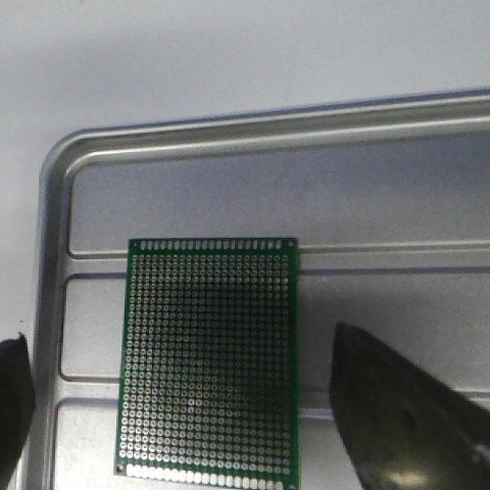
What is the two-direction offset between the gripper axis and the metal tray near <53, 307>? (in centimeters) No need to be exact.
Move the gripper 5 centimeters left and 2 centimeters down.

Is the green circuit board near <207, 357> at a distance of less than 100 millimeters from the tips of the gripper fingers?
Yes.

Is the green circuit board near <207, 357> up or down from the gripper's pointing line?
Move down.

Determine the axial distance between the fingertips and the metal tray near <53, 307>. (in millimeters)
Something like 71 millimeters.

